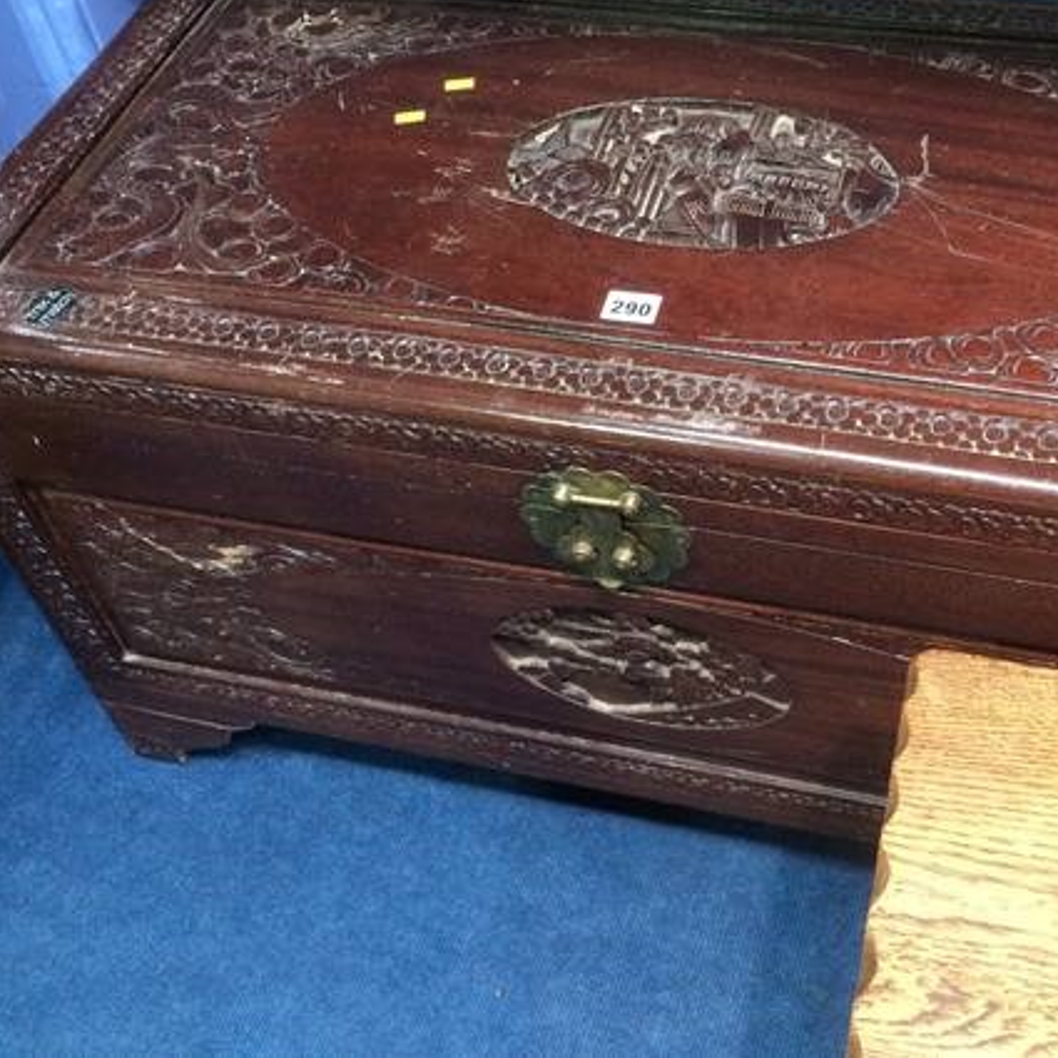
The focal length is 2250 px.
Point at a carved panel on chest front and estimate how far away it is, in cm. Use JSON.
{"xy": [641, 668], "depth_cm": 148.7}
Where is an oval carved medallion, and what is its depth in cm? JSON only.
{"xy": [703, 173], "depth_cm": 147.6}
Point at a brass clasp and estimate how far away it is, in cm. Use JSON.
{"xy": [606, 526], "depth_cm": 136.7}
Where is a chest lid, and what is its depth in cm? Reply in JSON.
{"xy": [775, 230], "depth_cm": 143.3}
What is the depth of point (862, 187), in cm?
145.7
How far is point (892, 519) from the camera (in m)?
1.316
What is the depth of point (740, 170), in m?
1.476
